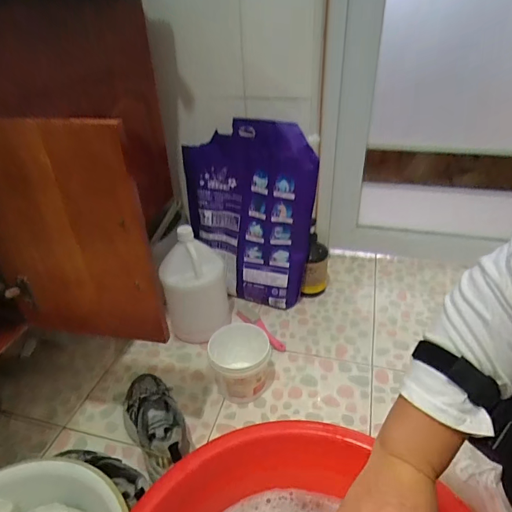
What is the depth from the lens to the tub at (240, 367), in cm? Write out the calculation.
Edge pixels: (240, 321), (240, 404)
True span across the line of sight: about 17.1 cm
Apparent span = 404 - 321 = 83 px
Focal length: about 380 px
Depth = focal length * true span / apparent span = 380 * 17.1 / 83 = 78.3 cm
